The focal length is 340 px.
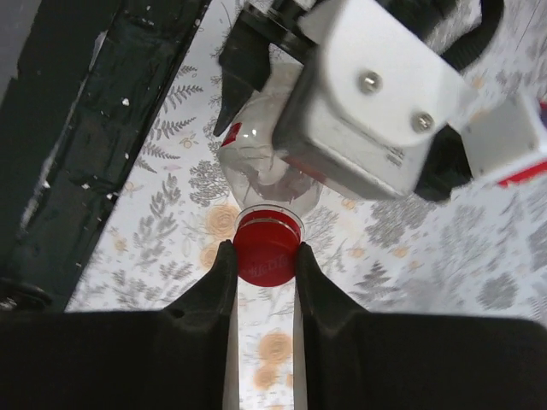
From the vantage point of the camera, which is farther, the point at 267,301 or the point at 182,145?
the point at 267,301

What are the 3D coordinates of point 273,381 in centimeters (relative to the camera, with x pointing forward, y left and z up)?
(41.9, 0.0, -21.7)

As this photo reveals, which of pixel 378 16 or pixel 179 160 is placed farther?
pixel 179 160

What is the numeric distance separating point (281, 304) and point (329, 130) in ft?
1.114

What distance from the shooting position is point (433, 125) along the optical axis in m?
0.094

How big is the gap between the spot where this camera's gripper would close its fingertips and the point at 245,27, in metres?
0.109

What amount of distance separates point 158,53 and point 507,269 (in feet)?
1.664

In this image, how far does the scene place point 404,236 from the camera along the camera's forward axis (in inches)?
16.23

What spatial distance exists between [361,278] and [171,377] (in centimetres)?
38.7

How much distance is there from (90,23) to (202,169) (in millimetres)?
167

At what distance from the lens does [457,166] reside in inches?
3.96

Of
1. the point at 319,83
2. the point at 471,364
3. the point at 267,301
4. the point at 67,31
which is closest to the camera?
the point at 471,364

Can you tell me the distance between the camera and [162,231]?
14.02 inches

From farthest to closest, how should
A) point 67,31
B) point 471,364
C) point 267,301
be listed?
point 267,301 → point 67,31 → point 471,364

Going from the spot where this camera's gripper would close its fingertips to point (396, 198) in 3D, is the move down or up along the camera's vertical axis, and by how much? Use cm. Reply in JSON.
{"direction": "up", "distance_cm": 2.2}

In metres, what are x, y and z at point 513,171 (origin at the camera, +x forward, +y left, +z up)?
(0.087, -0.063, 0.010)

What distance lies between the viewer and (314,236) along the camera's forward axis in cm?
39.0

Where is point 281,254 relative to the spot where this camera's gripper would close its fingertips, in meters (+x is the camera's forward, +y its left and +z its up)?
(-0.017, -0.004, 0.001)

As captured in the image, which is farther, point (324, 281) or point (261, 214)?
point (261, 214)

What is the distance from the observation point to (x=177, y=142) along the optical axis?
0.340m

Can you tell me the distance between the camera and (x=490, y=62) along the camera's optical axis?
387 mm

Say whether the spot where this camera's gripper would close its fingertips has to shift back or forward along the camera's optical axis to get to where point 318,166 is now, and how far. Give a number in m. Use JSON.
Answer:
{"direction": "back", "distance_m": 0.050}

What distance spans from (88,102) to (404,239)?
37.9cm

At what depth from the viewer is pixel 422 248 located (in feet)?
1.381

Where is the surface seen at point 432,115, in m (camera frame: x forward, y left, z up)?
(0.095, -0.045, 0.026)

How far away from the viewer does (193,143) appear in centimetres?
34.4

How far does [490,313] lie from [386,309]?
0.162 m
